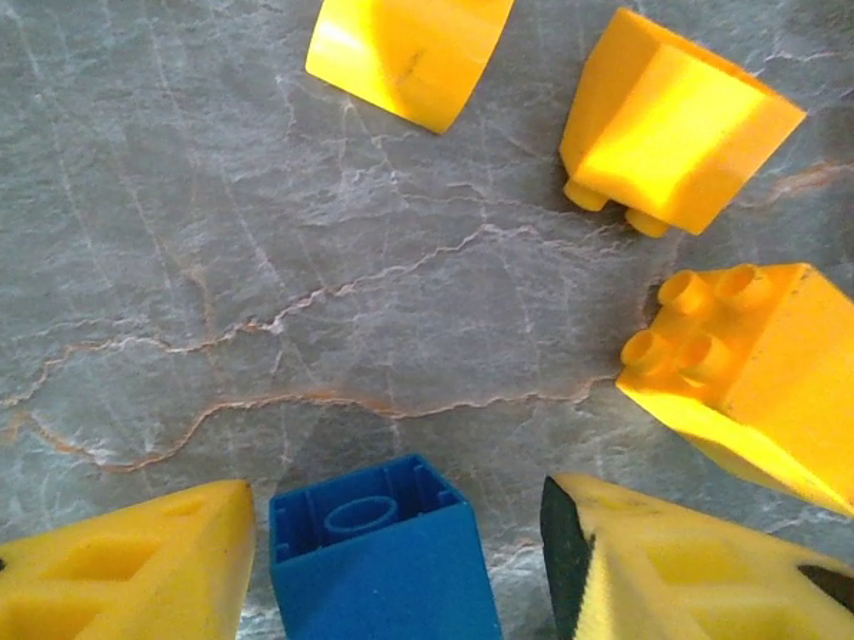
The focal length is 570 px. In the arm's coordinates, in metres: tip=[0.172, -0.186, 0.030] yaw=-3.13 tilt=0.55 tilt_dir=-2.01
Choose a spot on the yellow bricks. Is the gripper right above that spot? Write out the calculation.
Yellow bricks: pixel (682, 116)
Going straight down, the gripper lands at: (394, 505)
Error right in the picture ≈ 0.054 m
Error up in the picture ≈ 0.067 m
Picture right, in the arm's axes = (cos(yaw), sin(yaw)) = (cos(-3.13), sin(-3.13)) = (-1.000, -0.012)
Picture up, in the arm's axes = (-sin(yaw), cos(yaw)) = (0.012, -1.000)
Move = error right * picture right + error up * picture up = 0.054 * (-1.000, -0.012) + 0.067 * (0.012, -1.000) = (-0.053, -0.068) m
New position = tip + move = (0.172, -0.186) + (-0.053, -0.068) = (0.119, -0.254) m
Length of the move = sqrt((-0.053)^2 + (-0.068)^2) = 0.086 m
Lined up (within 0.02 m)? 0.086 >= 0.02, so no
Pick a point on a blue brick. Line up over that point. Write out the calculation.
Blue brick: pixel (373, 561)
Going straight down, the gripper lands at: (394, 505)
Error right in the picture ≈ -0.005 m
Error up in the picture ≈ -0.007 m
Picture right, in the arm's axes = (cos(yaw), sin(yaw)) = (cos(-3.13), sin(-3.13)) = (-1.000, -0.012)
Picture up, in the arm's axes = (-sin(yaw), cos(yaw)) = (0.012, -1.000)
Move = error right * picture right + error up * picture up = -0.005 * (-1.000, -0.012) + (-0.007) * (0.012, -1.000) = (0.005, 0.007) m
New position = tip + move = (0.172, -0.186) + (0.005, 0.007) = (0.177, -0.179) m
Length of the move = sqrt(0.005^2 + 0.007^2) = 0.009 m
Already lined up (within 0.02 m)? 0.009 < 0.02, so yes
